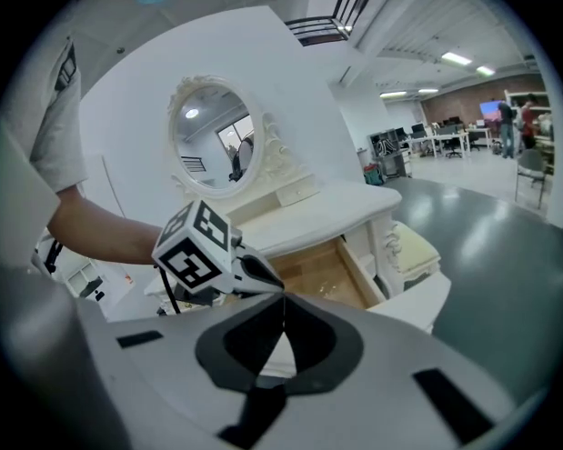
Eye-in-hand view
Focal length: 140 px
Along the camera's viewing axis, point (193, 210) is 0.127 m out.
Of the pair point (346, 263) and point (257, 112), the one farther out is point (257, 112).
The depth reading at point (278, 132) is 0.569 m.
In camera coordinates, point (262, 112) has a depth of 0.519 m.
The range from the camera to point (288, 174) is 0.622 m.
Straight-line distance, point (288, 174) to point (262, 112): 0.319 m.
